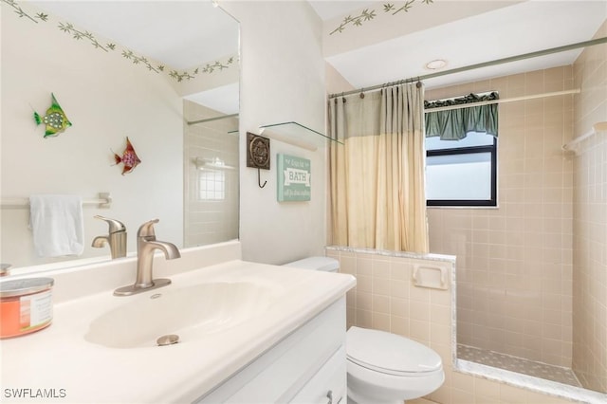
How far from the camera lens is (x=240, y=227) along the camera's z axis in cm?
131

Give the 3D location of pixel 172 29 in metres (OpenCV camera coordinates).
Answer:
(-0.48, -0.63, 1.05)

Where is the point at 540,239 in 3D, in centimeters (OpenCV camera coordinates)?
(183, 29, 221)

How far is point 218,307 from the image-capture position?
0.91m

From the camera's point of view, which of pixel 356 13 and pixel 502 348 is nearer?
pixel 356 13

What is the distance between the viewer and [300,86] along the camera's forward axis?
1.76 meters

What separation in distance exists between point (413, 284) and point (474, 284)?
3.62 ft

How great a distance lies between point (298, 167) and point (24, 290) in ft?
4.28

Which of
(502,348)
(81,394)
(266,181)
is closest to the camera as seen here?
(81,394)

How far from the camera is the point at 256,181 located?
141 cm

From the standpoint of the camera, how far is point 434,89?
258 centimetres

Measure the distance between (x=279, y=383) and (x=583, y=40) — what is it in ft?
8.30

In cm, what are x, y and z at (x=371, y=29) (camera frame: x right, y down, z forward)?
(43, -110, 182)

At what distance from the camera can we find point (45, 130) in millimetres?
720

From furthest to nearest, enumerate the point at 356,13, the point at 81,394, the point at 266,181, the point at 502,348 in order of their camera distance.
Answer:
the point at 502,348
the point at 356,13
the point at 266,181
the point at 81,394

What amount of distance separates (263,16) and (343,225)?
134 centimetres

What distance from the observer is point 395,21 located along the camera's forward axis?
175cm

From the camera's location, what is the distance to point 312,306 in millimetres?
701

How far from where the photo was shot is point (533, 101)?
2219 mm

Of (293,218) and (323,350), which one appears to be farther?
(293,218)

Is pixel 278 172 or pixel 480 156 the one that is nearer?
pixel 278 172

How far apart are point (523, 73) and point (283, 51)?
1.98 m

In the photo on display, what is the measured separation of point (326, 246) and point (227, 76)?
4.11 feet
